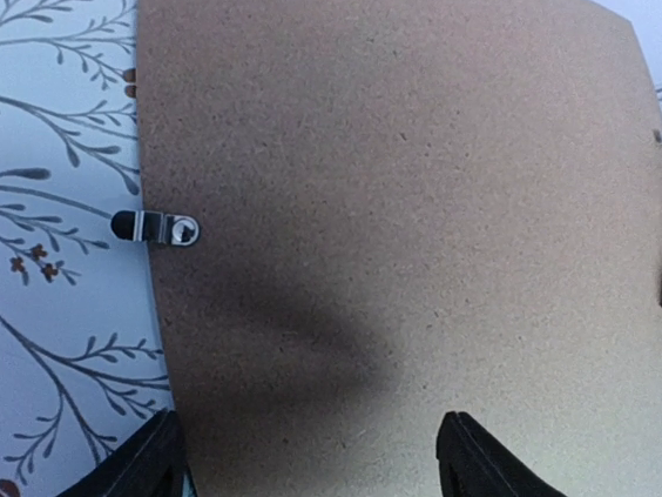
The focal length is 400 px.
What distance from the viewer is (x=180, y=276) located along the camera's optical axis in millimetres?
101

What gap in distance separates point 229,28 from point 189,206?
0.060 metres

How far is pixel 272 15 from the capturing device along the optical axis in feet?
0.396

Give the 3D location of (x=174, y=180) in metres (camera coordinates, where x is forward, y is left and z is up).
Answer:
(0.102, 0.043, 0.018)

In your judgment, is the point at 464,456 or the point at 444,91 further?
the point at 444,91

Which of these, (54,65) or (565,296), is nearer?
(54,65)

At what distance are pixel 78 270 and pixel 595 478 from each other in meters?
0.264

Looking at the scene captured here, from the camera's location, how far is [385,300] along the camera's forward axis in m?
0.129

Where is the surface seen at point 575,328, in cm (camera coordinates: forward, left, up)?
(16.7, -11.8, -3.9)

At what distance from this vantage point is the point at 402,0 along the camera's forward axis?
14.9cm

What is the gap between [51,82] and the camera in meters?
0.083

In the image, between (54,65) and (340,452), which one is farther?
(340,452)

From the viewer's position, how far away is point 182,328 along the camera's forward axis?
0.100m

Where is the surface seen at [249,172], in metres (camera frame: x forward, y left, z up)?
(0.113, 0.024, 0.022)

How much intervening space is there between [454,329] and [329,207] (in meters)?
0.064

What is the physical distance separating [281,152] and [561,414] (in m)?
0.171

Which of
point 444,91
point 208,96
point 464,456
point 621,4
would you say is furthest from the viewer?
point 621,4

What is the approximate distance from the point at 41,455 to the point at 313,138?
12.2 centimetres

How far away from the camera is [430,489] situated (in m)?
0.128

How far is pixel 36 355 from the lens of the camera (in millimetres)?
77

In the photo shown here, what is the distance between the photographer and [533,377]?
15.3cm

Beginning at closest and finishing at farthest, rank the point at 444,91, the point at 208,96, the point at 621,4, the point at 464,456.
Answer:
the point at 464,456 → the point at 208,96 → the point at 444,91 → the point at 621,4
